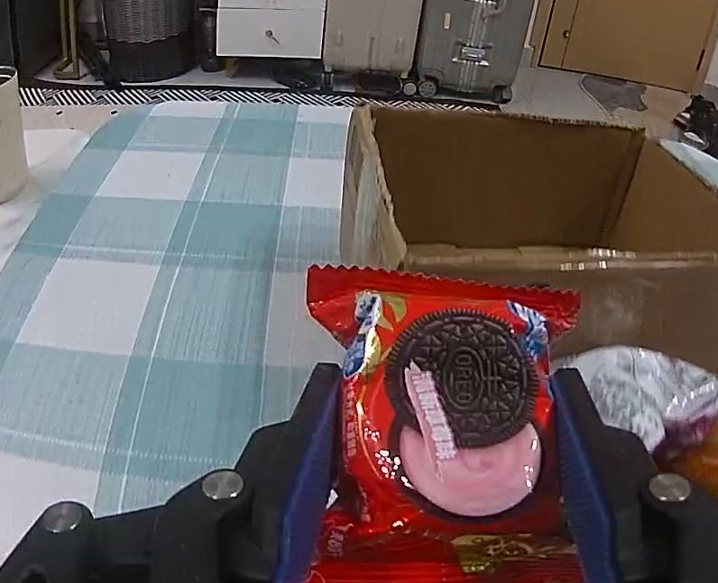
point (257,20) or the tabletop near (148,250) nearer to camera The tabletop near (148,250).
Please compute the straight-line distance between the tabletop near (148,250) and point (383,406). 0.41 m.
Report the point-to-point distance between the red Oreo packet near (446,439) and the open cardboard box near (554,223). 0.42 m.
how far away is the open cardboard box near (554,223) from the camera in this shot 0.48 m.
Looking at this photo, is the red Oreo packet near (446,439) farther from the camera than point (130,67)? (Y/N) N.
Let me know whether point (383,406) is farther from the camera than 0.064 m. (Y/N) Y.
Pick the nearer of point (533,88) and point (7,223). Point (7,223).
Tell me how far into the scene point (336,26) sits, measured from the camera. 2.00 m.
